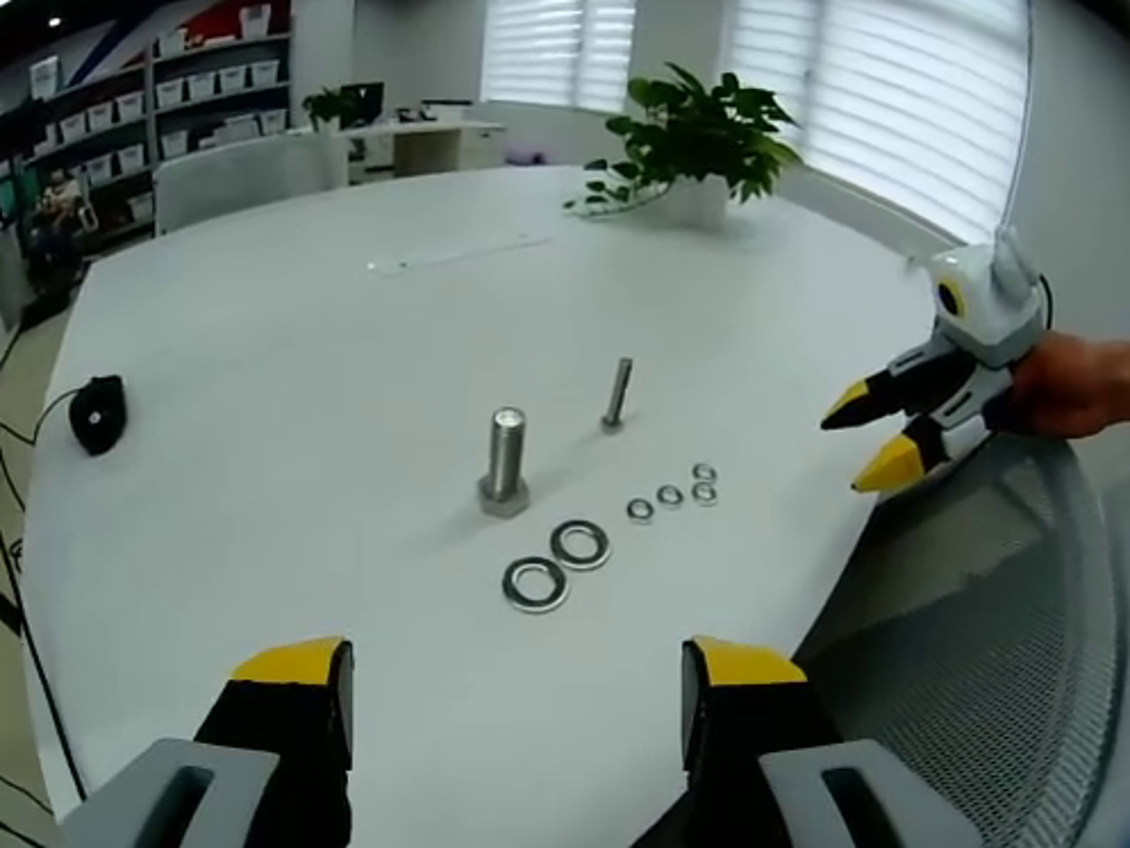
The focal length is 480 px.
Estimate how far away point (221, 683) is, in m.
0.192
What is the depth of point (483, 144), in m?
2.656
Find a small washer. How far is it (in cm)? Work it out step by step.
Location: (517, 567)
Edges: (503, 585), (567, 585)
Size in the image = 567 − 503 = 64 px
Real size ≈ 3.6 cm
Depth = focal length × real size ÷ size in the image = 480 × 3.6 ÷ 64 = 27.0 cm
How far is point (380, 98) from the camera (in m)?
2.663
